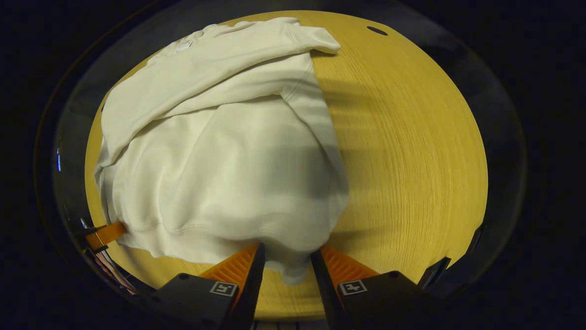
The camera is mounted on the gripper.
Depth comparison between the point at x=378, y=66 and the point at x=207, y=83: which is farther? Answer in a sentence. Seen from the camera, of the point at x=378, y=66 and the point at x=207, y=83 the further one is the point at x=378, y=66.
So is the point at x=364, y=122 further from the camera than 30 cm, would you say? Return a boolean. False
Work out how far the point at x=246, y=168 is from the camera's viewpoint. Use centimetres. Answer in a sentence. The camera's distance to the point at x=246, y=168 comes out to 12.4 cm.
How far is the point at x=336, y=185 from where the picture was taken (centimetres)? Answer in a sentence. From where the picture was taken, the point at x=336, y=185 is about 12.9 cm away.
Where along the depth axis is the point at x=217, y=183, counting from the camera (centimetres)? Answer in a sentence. Seen from the camera, the point at x=217, y=183 lies at a depth of 12.2 cm.
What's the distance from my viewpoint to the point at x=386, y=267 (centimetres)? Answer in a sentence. The distance between the lens and the point at x=386, y=267 is 12.2 cm.
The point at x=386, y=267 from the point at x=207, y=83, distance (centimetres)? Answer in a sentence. The distance from the point at x=386, y=267 to the point at x=207, y=83 is 30.9 cm.
